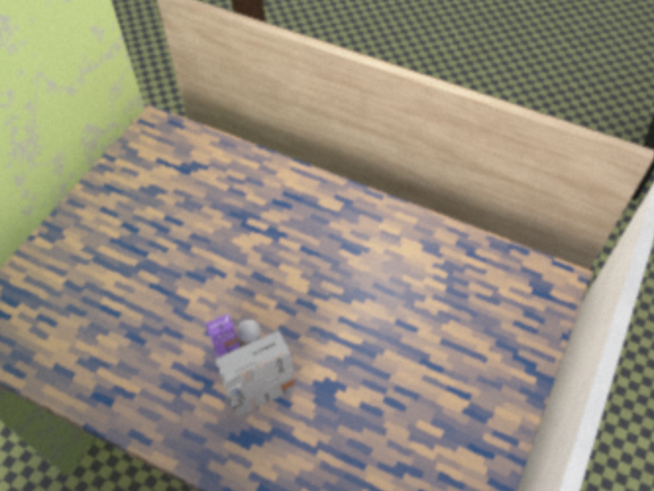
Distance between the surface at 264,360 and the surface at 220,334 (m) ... 0.108 m
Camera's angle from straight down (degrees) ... 35°
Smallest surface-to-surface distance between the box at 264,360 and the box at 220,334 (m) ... 0.056 m
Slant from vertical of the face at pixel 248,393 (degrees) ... 0°
